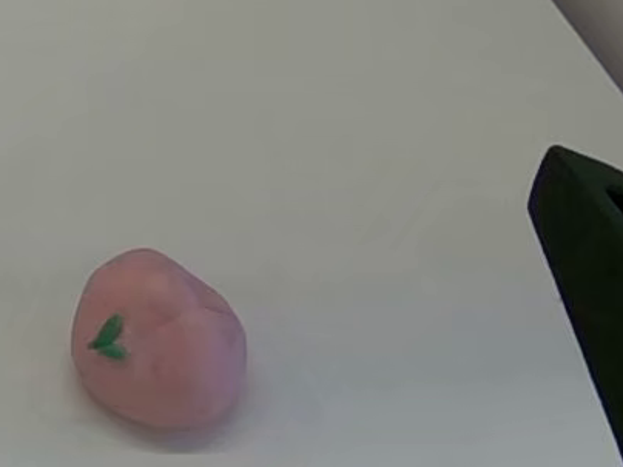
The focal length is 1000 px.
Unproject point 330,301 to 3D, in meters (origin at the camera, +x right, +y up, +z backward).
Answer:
(0.005, -0.028, -0.420)

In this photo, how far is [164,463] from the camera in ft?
1.13

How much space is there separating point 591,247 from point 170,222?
338mm

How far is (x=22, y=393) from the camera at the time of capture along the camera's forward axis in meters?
0.36

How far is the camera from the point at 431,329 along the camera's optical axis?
41.5 cm

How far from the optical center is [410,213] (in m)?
0.47

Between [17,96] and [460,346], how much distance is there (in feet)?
0.85

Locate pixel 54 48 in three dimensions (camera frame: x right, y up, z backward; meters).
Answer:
(-0.146, 0.106, -0.553)

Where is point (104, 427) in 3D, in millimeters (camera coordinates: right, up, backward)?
(-74, -70, -351)

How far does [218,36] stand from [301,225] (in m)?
0.18

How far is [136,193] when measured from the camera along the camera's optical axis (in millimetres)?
458

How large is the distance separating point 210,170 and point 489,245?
128 millimetres

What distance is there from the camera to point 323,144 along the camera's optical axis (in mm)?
507

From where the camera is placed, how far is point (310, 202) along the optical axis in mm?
470

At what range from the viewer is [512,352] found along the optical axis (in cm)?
41.1

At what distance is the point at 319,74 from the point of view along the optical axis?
1.838 feet

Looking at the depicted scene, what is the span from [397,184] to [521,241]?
0.06m

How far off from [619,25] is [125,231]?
13.23 inches
